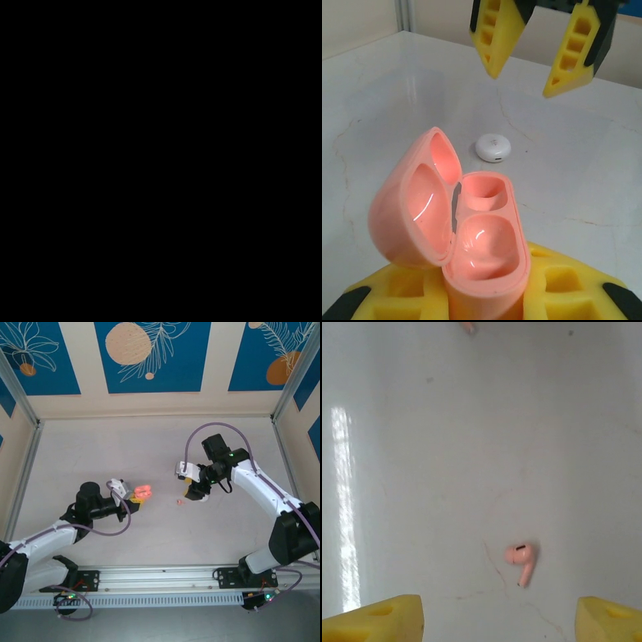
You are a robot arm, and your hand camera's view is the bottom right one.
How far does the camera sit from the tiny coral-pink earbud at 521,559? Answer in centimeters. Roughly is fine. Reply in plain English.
It's about 23 cm away.

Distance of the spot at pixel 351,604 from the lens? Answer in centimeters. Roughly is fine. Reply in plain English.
24 cm.

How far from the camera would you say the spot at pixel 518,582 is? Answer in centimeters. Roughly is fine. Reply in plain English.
23 cm, roughly.

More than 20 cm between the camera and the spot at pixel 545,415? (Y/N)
Y

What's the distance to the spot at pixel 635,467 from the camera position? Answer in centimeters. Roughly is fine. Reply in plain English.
About 25 cm.

